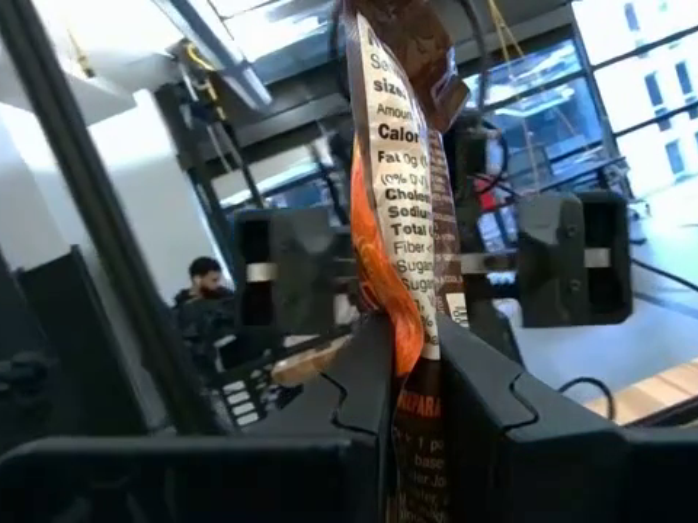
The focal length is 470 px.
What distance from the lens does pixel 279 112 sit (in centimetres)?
462.7

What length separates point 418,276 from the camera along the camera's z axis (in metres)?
0.090

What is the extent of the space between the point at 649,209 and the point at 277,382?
173.90 inches

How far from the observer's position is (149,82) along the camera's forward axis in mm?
3858

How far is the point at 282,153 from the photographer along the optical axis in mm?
4660

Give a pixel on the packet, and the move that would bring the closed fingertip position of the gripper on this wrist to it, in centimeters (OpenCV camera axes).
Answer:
(403, 218), offset (-0.5, -2.6, -1.7)

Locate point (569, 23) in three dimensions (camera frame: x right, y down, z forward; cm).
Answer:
(216.3, -233.1, 450.6)

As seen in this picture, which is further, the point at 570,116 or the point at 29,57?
the point at 570,116

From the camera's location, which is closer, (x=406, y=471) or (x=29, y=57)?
(x=406, y=471)

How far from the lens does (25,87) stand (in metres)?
0.521

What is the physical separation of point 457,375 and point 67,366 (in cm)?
369.1

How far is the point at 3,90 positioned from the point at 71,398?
7.085 feet

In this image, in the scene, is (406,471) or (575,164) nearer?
(406,471)

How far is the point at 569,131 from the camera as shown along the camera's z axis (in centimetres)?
460.5

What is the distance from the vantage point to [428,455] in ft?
0.287

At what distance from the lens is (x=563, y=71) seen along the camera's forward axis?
4558mm

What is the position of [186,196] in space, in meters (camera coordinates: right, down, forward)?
(-1.310, -0.525, 3.904)

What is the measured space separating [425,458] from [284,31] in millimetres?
4163
